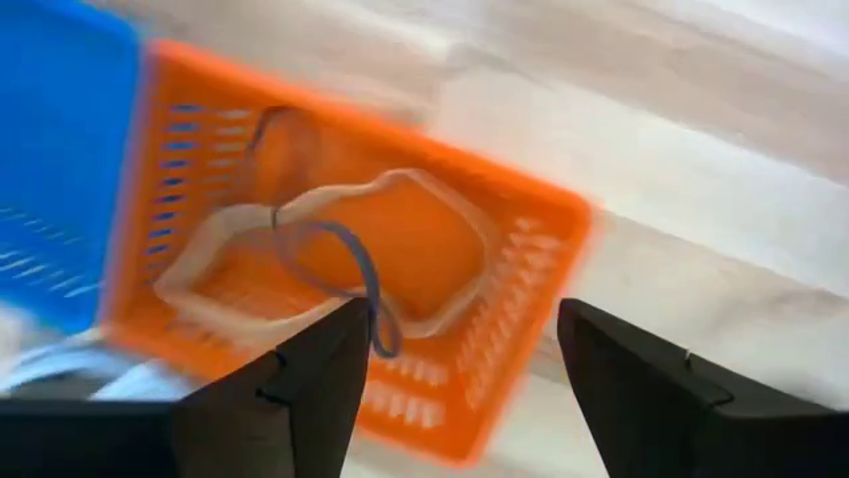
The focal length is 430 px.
Question: With x increasing rightward, is the step dx from the image centre to the blue basket at (69, 47) positive?
Answer: No.

Question: In a vertically flipped version of this photo, is the blue basket at (69, 47) on the right or left?
Answer: Left.

